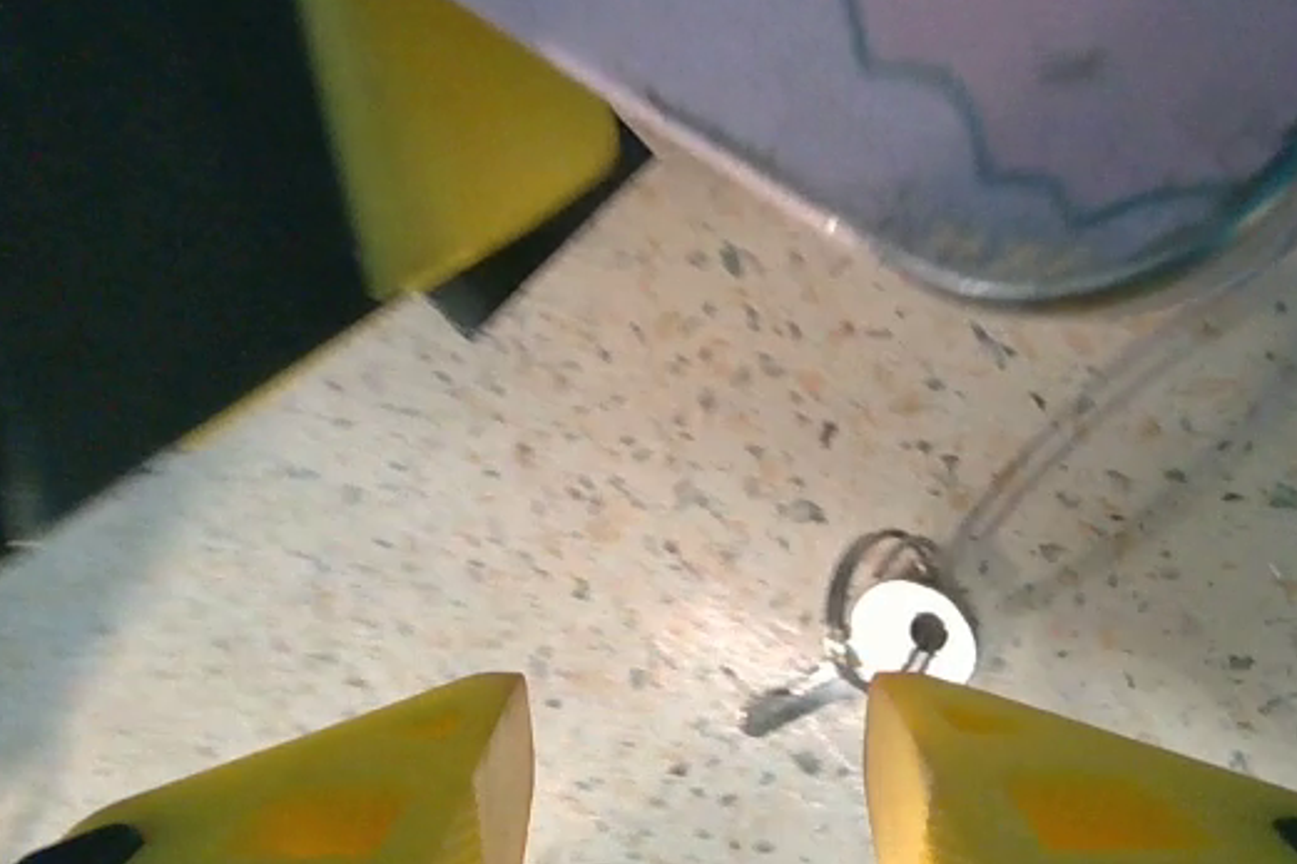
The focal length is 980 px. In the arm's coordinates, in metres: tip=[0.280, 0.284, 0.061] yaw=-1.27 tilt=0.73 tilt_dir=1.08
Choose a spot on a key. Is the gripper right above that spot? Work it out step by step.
Key: pixel (904, 631)
Spot straight below the gripper: (885, 620)
Error right in the image ≈ 0.003 m
Error up in the image ≈ -0.002 m
Image right, in the arm's axes = (cos(yaw), sin(yaw)) = (cos(-1.27), sin(-1.27)) = (0.296, -0.955)
Image up, in the arm's axes = (-sin(yaw), cos(yaw)) = (0.955, 0.296)
Move = error right × image right + error up × image up = 0.003 × (0.296, -0.955) + (-0.002) × (0.955, 0.296) = (-0.001, -0.003) m
New position = tip + move = (0.280, 0.284) + (-0.001, -0.003) = (0.279, 0.281) m
Distance to move = √((-0.001)² + (-0.003)²) = 0.003 m
Lined up (within 0.02 m)? 0.003 < 0.02, so yes
